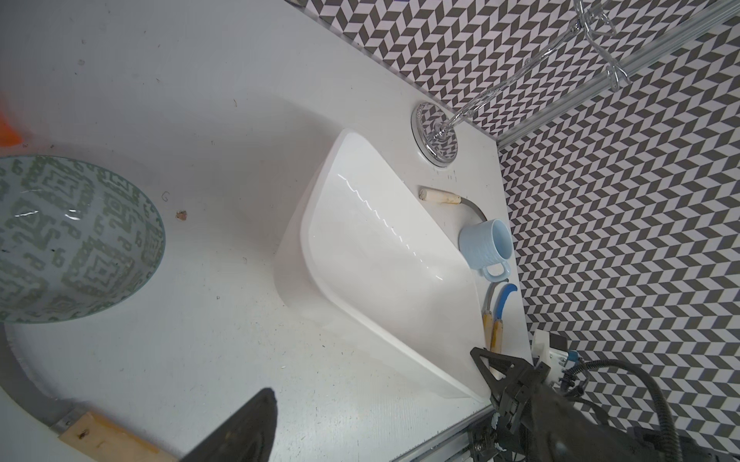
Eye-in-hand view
Q: Would you say the surface at (x=441, y=274) or the surface at (x=126, y=209) is farther from the camera?
A: The surface at (x=441, y=274) lies farther out.
Q: Compared with the surface at (x=603, y=280), is the surface at (x=204, y=41) closer to the camera?
A: Yes.
Q: Which is further into the scene, the surface at (x=366, y=408) or the surface at (x=216, y=279)?
A: Farther: the surface at (x=366, y=408)
Q: What distance separates the surface at (x=578, y=263) from the camera?
A: Maybe 28.1 inches.
Q: Tell me how far it is between the surface at (x=441, y=274) and the surface at (x=216, y=279).
A: Roughly 13.0 inches.
Q: Can you measure the surface at (x=366, y=408) to the surface at (x=204, y=41)?
A: Roughly 20.9 inches in a straight line.
